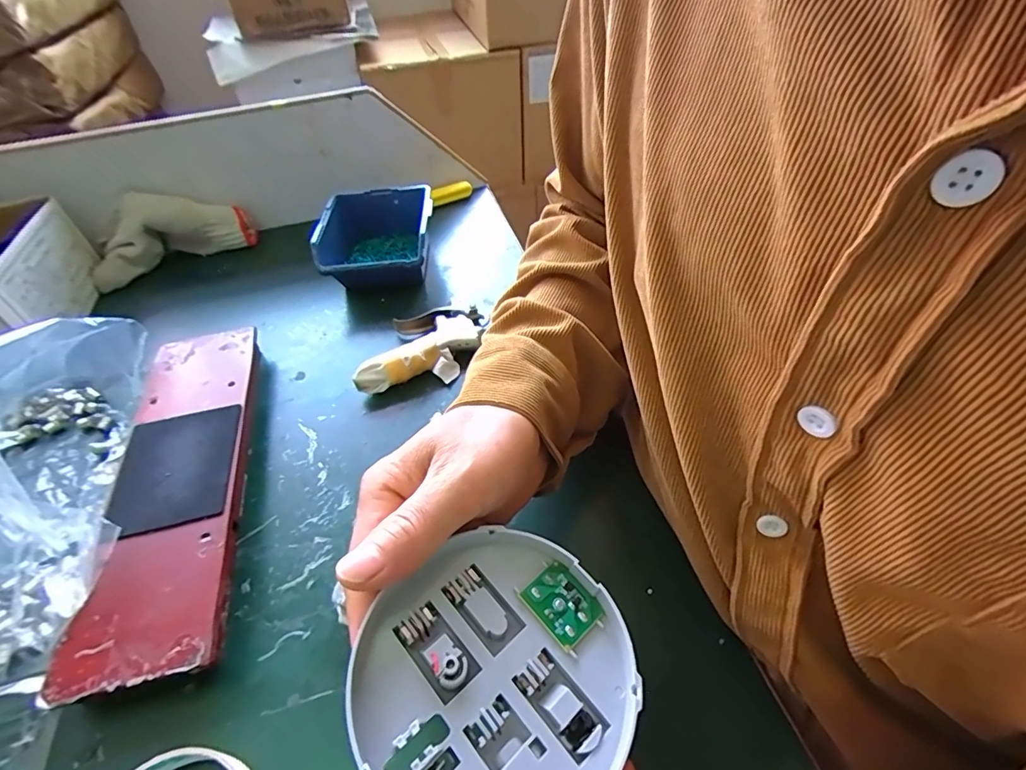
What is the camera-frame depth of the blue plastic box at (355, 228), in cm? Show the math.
Edge pixels: (309, 242), (428, 241)
True size parallel to the image plane ≈ 13.0 cm
Size in pixels = √((428 - 309)² + (242 - 241)²) = 119 px
Focal length ≈ 490 px
Depth = focal length × true size / size in pixels = 490 × 13.0 / 119 = 53.5 cm
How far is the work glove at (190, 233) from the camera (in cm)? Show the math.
Edge pixels: (93, 281), (255, 229)
True size parallel to the image plane ≈ 19.9 cm
Size in pixels = √((255 - 93)² + (281 - 229)²) = 170 px
Depth = focal length × true size / size in pixels = 490 × 19.9 / 170 = 57.4 cm
